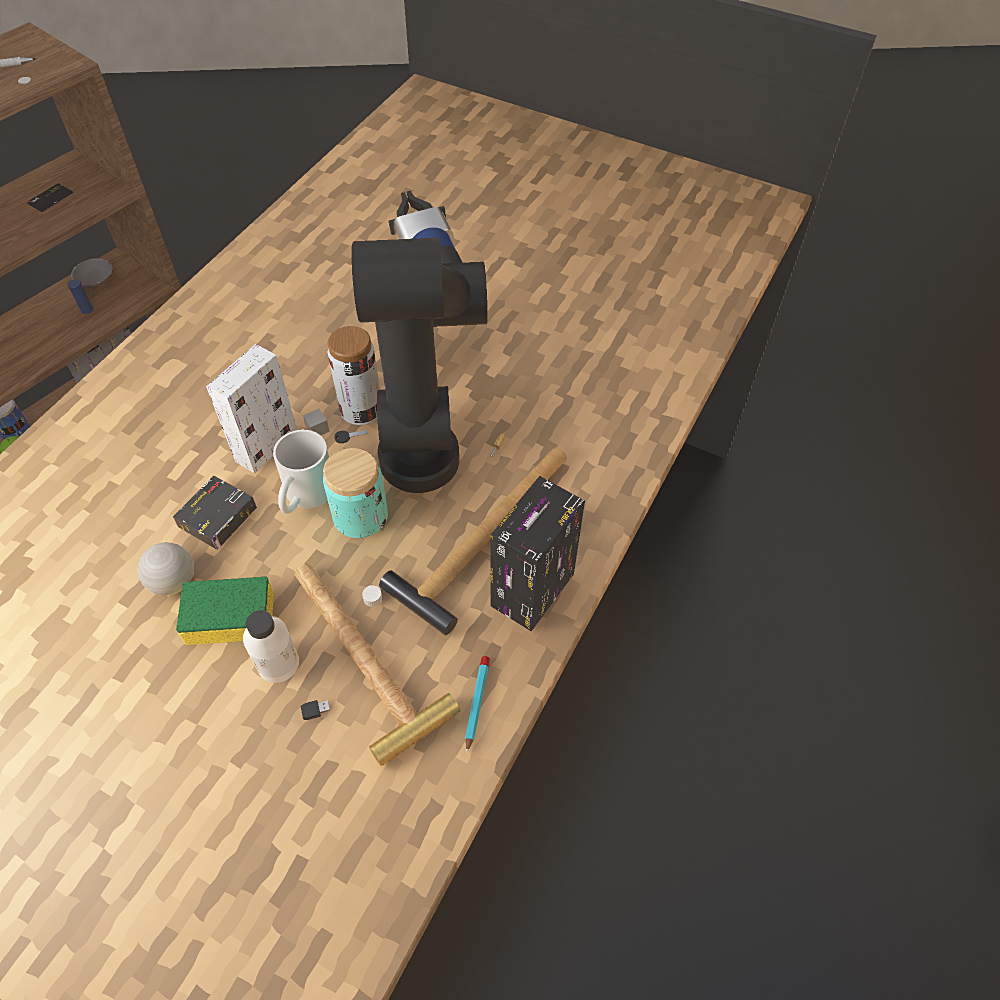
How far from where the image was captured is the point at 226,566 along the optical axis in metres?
1.177

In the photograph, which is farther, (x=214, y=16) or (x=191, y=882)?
(x=214, y=16)

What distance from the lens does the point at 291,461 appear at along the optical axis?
1.236 m

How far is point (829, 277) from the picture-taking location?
2.678 meters

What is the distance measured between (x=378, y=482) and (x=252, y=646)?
0.853ft

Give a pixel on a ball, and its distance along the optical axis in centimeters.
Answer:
(165, 568), 110.3 centimeters

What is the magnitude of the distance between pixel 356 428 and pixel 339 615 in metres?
0.323

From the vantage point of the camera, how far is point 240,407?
45.85 inches

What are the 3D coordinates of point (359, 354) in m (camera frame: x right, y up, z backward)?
(-0.189, 0.196, -1.200)

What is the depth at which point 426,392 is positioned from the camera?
1111mm

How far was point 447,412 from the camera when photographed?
1.161 m

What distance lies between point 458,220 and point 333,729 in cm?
94.8

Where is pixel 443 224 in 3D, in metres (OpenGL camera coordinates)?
(-0.084, 0.411, -1.328)

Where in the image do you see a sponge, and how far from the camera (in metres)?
(221, 608), 1.095 metres

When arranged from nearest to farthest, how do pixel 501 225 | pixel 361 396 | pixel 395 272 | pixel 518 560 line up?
pixel 395 272 → pixel 518 560 → pixel 361 396 → pixel 501 225

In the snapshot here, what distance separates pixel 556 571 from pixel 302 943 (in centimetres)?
48.9

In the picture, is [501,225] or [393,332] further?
[501,225]

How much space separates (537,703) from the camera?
42.18 inches

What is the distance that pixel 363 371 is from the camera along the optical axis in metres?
1.224
